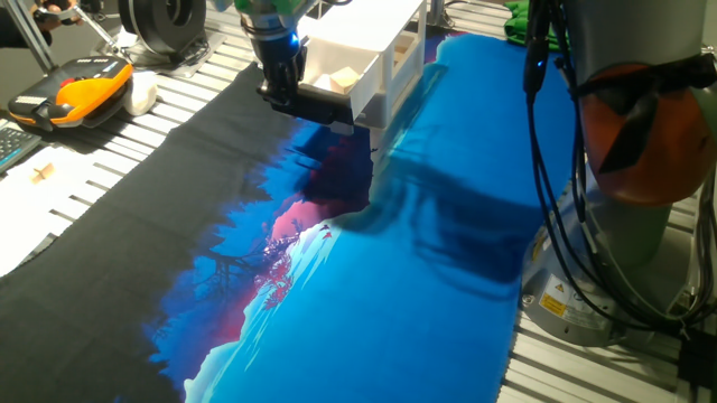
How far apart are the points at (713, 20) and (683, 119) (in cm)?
8.6
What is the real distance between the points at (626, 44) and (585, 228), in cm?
27.3
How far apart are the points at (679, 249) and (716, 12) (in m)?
0.318
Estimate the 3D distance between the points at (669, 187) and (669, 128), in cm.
5.7
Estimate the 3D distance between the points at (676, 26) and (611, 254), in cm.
30.1
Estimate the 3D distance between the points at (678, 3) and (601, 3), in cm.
6.0
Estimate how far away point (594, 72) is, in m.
0.492
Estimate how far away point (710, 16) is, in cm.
44.5
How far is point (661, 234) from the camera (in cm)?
63.8
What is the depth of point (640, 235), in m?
0.639
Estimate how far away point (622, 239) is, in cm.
64.3
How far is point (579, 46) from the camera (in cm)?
50.1
